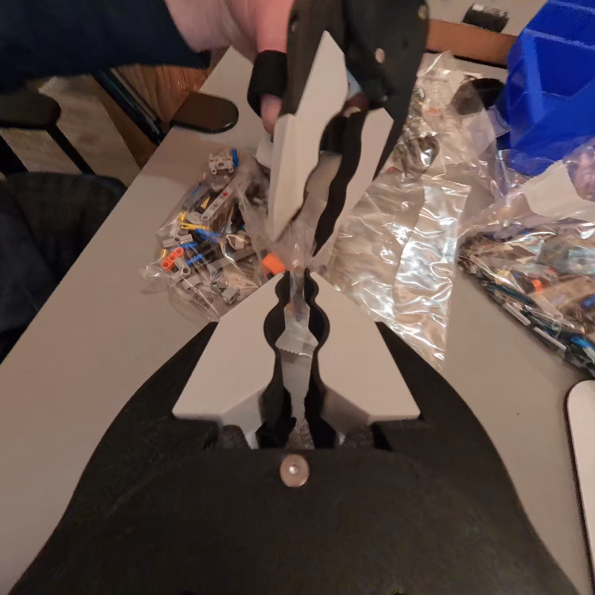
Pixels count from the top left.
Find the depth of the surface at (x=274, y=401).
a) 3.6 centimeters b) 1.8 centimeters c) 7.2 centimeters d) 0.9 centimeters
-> c
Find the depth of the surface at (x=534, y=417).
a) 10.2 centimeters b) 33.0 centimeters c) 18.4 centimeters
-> c
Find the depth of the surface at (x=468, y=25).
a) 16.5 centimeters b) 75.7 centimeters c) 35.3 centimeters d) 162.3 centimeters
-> c
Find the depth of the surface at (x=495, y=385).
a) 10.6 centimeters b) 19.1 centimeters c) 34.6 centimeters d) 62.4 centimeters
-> b
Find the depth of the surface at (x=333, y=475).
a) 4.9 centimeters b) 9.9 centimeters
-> a
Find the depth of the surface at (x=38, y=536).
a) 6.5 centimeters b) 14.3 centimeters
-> b
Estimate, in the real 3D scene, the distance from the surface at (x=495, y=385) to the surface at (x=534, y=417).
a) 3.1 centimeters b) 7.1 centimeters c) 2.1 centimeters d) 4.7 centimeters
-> a
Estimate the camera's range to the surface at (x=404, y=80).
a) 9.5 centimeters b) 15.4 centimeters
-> b
